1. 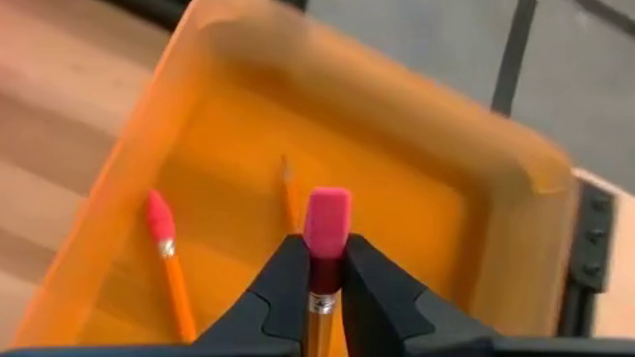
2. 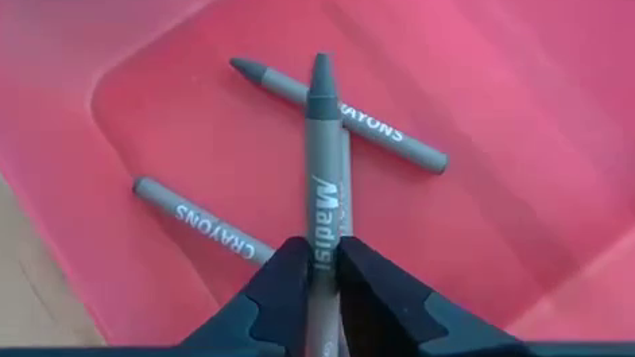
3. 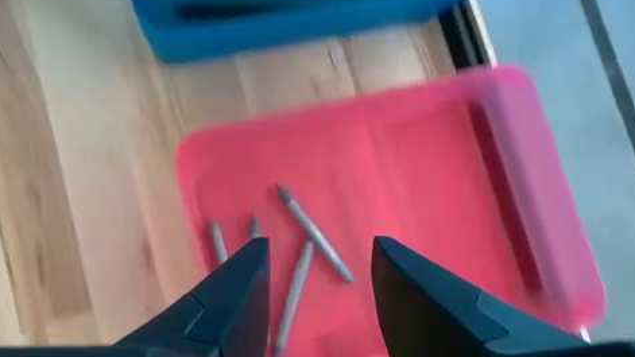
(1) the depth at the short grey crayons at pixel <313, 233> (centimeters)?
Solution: ~31.4cm.
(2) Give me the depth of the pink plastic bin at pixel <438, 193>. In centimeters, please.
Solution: ~35.5cm.
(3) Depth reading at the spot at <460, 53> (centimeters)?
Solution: ~38.1cm.
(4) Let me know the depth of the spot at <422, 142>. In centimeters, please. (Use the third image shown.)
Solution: ~35.9cm.
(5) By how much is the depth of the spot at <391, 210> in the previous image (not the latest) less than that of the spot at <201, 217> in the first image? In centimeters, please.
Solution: 5.2cm.
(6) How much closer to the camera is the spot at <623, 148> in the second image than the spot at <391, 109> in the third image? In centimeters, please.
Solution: 18.5cm.
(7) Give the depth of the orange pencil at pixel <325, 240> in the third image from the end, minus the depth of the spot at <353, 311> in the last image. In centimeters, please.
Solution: -21.8cm.
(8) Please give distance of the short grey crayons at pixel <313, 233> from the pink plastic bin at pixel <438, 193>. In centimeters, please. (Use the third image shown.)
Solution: ~11.1cm.
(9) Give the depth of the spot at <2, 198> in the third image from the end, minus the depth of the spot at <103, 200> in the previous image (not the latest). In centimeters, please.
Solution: 3.1cm.
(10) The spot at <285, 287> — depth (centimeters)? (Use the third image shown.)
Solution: ~30.6cm.
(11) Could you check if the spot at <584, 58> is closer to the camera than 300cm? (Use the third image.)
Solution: Yes.
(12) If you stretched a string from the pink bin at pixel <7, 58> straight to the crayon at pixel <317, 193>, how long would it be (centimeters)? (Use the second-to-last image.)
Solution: ~14.4cm.
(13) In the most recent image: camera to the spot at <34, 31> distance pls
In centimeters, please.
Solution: ~28.4cm.
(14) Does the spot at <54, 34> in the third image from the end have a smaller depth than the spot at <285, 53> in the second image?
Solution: No.
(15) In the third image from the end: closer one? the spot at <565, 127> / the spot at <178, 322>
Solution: The spot at <178, 322>.
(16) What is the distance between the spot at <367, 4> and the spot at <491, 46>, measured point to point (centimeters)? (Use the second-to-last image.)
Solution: ~5.0cm.
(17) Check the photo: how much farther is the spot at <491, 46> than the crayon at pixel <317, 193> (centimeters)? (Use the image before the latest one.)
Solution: ~7.2cm.
